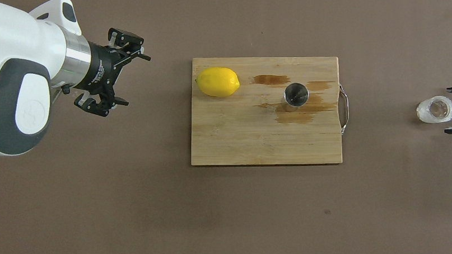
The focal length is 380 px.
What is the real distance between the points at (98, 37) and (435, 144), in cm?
81.4
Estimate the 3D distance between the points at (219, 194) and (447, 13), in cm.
68.6
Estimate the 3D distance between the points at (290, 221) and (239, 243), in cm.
12.3
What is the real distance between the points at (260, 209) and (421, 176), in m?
0.37
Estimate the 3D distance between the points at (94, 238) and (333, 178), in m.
0.53
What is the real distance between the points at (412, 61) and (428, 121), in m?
0.14
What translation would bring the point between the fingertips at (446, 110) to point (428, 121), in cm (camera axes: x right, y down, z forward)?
-3.3, 2.4, 1.5
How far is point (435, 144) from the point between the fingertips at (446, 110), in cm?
8.2
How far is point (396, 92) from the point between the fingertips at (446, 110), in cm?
11.4
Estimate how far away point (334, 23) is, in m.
0.91
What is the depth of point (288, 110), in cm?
86.3
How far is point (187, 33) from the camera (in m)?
0.90
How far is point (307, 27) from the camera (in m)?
0.91
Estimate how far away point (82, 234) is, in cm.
82.4
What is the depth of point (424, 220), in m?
0.85
